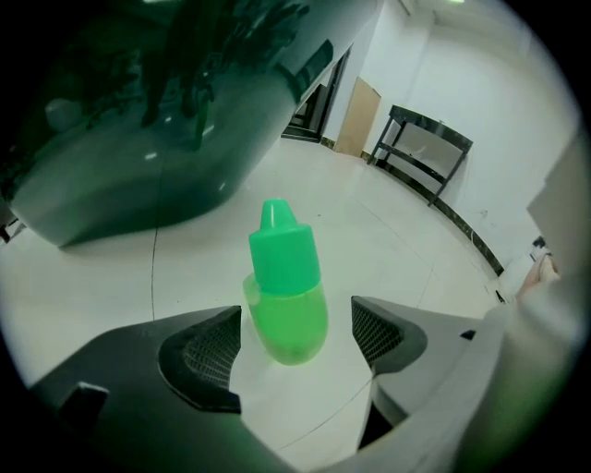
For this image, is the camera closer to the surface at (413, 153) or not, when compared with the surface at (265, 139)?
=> no
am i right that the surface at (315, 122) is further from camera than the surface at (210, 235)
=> yes
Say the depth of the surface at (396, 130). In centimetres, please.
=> 137 centimetres
